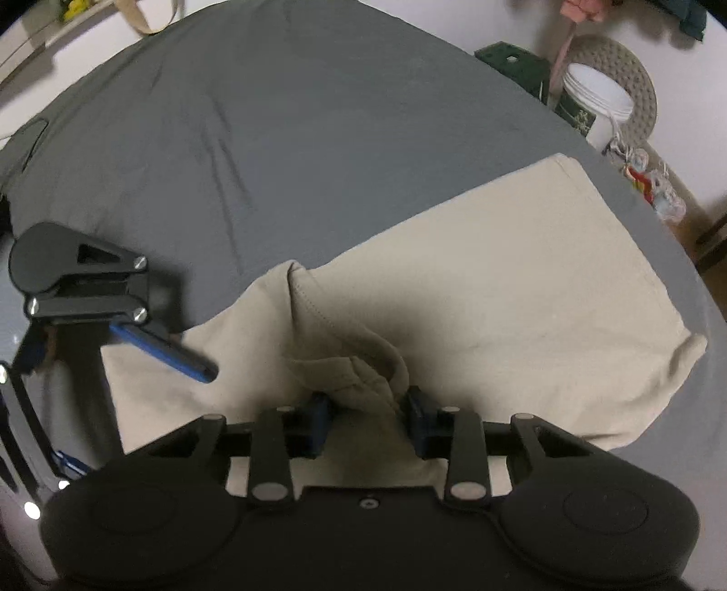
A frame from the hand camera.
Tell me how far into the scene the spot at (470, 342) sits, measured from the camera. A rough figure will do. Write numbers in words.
seventeen centimetres
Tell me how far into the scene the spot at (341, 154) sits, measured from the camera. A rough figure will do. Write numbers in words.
twenty-three centimetres
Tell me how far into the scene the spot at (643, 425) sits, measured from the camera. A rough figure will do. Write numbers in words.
fourteen centimetres
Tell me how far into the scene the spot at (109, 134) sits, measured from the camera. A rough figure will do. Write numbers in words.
twenty-six centimetres
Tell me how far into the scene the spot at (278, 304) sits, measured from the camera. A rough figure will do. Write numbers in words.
sixteen centimetres
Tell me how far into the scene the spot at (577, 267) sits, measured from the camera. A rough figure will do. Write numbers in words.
nineteen centimetres
